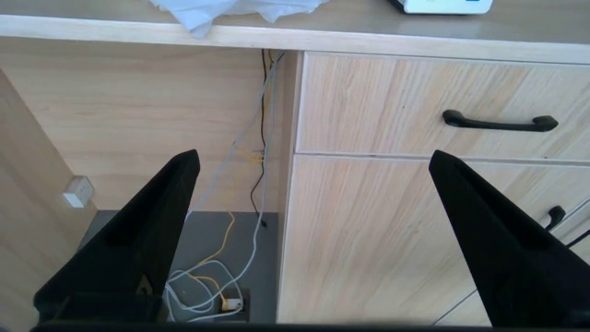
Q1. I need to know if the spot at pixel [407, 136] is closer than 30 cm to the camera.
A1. no

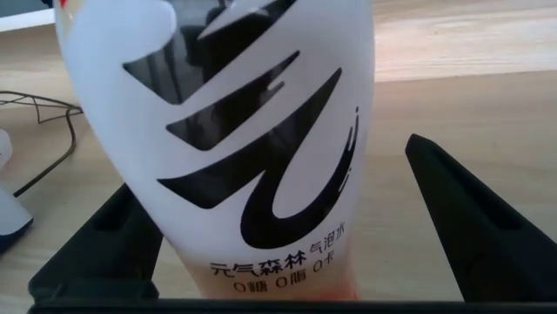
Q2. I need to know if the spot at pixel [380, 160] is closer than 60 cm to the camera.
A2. yes

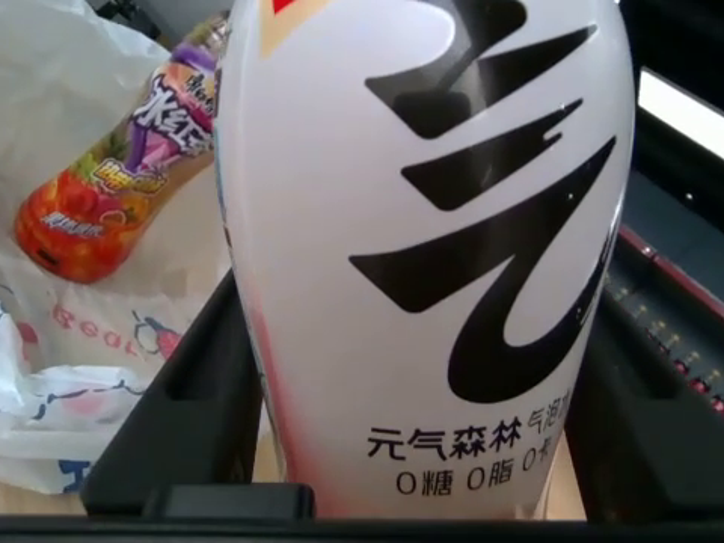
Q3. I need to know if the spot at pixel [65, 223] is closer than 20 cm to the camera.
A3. no

